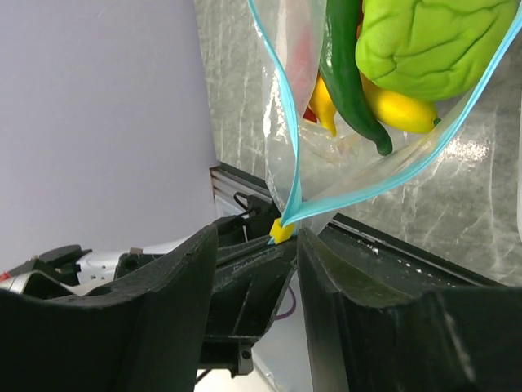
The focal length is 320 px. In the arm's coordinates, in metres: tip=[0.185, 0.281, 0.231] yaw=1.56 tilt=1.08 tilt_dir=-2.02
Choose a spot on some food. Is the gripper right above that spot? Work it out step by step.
Food: pixel (422, 49)
Going straight down, the gripper lands at: (505, 150)
Offset right in the image ~ 0.004 m
Offset up in the image ~ 0.076 m
Image right, in the arm's axes = (cos(yaw), sin(yaw)) = (cos(1.56), sin(1.56)) = (0.011, 1.000)
Image up, in the arm's axes = (-sin(yaw), cos(yaw)) = (-1.000, 0.011)
Move = offset right * image right + offset up * image up = 0.004 * (0.011, 1.000) + 0.076 * (-1.000, 0.011) = (-0.076, 0.005) m
Goal = tip + move = (0.185, 0.281) + (-0.076, 0.005) = (0.109, 0.286) m
Length of the move = sqrt((-0.076)**2 + 0.005**2) = 0.076 m
Lined up (within 0.02 m)? 0.076 >= 0.02, so no
